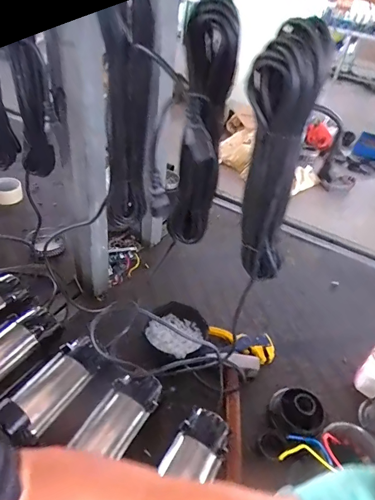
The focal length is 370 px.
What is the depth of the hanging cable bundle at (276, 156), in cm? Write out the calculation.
Opposite edges: (310, 16), (247, 273)
Physical size ≈ 32.6 cm
Size in pixels = √((310 − 247)² + (273 − 16)²) = 265 px
Depth = focal length × physical size / size in pixels = 370 × 32.6 / 265 = 45.5 cm
